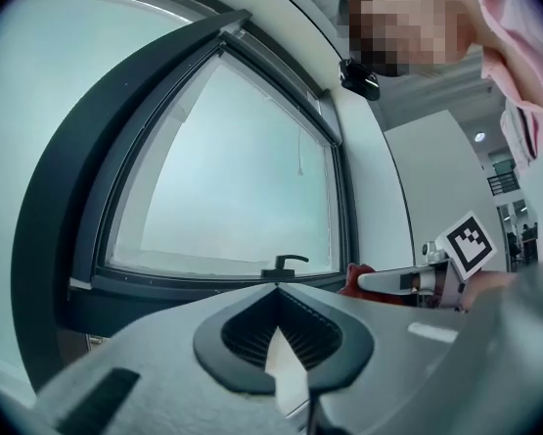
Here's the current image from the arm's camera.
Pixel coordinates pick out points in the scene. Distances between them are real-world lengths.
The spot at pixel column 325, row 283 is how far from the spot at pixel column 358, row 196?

Just about 50.4 centimeters.

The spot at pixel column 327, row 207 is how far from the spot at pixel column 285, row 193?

Just about 32.9 centimeters.

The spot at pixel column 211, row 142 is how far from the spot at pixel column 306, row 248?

Just about 48.5 centimeters.

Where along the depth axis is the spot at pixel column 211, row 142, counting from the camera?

Roughly 35.9 centimeters from the viewpoint.

